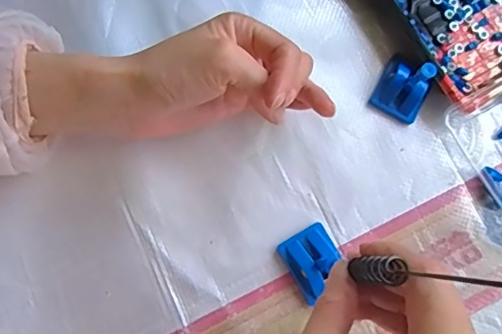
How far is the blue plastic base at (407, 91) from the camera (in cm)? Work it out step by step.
Endpoints: (429, 62), (400, 123)
Real size ≈ 4.7 cm
Size in pixels = √((429 − 400)² + (123 − 62)²) = 68 px
Focal length ≈ 510 px
Distance = focal length × real size / size in pixels = 510 × 4.7 / 68 = 35.2 cm
